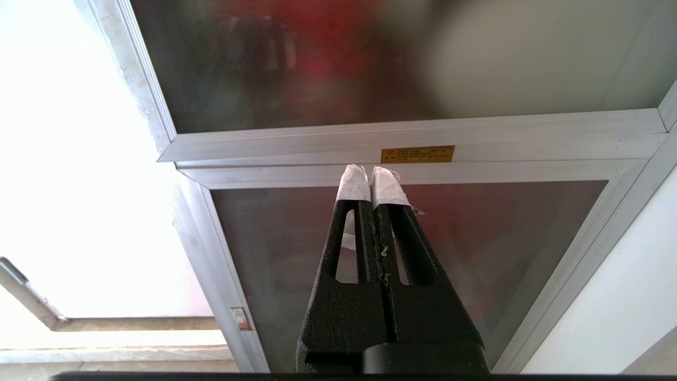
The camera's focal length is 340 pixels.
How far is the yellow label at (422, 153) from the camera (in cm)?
41.9
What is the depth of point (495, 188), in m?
0.465
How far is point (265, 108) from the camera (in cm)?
39.1
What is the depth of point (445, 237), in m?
0.526
